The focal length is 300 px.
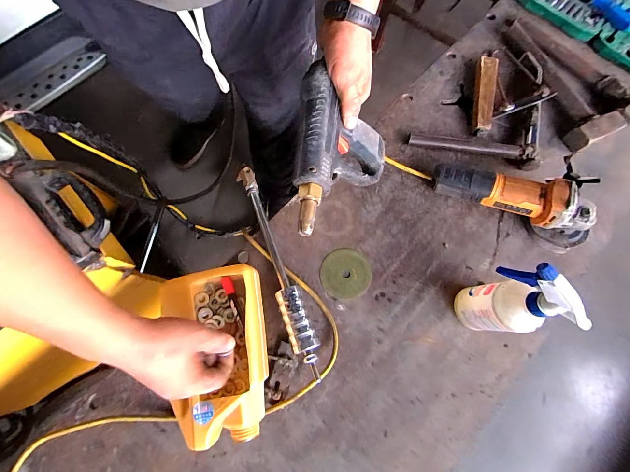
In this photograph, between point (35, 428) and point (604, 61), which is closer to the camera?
point (604, 61)

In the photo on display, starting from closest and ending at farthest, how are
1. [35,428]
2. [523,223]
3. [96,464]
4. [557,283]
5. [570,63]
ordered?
[557,283], [96,464], [523,223], [570,63], [35,428]

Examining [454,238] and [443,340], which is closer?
[443,340]

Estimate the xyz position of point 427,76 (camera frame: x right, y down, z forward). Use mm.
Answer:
(259, -367, 691)

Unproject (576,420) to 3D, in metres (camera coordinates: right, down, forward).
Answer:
(0.884, 0.624, 1.014)

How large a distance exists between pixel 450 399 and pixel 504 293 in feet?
0.679

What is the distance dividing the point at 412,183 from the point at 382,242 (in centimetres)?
13.7

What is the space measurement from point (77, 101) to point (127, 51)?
0.704 meters

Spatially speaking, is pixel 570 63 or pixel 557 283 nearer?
pixel 557 283

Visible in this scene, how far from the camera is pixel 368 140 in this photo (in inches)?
17.21

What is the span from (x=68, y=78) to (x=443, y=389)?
1.326m

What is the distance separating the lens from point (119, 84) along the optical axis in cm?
114.6

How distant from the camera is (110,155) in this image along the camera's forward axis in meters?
0.779

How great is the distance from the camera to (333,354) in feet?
1.619

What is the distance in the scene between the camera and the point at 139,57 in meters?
0.531

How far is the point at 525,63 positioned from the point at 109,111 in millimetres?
1322

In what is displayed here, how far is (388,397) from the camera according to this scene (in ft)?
1.613

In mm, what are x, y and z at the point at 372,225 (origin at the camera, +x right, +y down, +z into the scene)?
(109, -20, 573)

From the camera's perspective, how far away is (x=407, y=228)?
22.69 inches

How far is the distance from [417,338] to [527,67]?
25.72 inches

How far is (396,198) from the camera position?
596 mm

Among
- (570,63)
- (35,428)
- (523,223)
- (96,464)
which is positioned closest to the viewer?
(96,464)

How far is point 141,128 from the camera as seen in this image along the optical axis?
4.089ft
